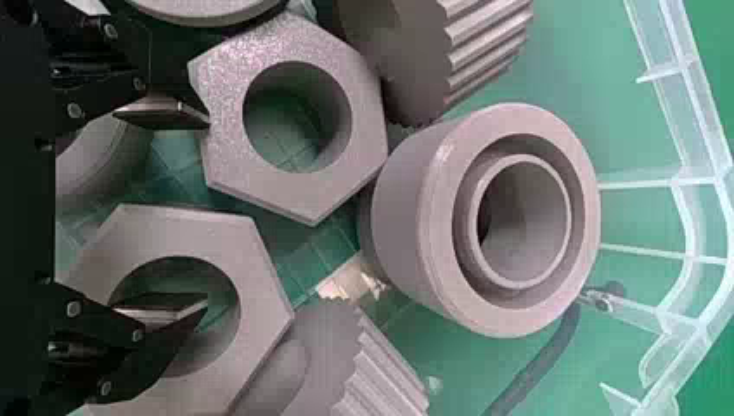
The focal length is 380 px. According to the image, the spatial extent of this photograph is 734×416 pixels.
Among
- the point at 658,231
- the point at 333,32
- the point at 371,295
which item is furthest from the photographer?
the point at 371,295

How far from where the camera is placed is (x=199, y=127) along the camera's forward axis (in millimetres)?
152

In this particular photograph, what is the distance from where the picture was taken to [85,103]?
0.093 m

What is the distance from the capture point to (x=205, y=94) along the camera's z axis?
152 mm

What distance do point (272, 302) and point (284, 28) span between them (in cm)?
12.2

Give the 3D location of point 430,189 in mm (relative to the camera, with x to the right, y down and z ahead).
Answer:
(23, -8, 139)

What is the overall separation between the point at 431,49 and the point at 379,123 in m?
0.044

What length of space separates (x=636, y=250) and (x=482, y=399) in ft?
0.348

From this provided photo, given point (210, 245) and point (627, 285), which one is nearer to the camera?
point (210, 245)

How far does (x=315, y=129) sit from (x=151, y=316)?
0.138 metres

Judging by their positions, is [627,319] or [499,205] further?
[499,205]

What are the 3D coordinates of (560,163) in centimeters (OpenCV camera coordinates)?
(8.5, -2.1, 16.6)

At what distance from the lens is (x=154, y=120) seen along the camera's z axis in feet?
0.469

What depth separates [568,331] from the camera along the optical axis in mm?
181

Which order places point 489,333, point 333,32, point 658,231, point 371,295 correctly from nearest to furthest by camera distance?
point 489,333, point 658,231, point 333,32, point 371,295

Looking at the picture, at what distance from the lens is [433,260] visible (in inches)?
5.48

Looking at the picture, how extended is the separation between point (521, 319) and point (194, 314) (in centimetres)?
13.0

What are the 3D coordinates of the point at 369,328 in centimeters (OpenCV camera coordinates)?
(0.0, 5.0, 16.1)

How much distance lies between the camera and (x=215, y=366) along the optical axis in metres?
0.162

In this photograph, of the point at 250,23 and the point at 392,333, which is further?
the point at 392,333

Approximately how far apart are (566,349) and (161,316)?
17.3 cm

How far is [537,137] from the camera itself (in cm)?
15.7

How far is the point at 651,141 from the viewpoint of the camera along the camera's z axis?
0.158 meters
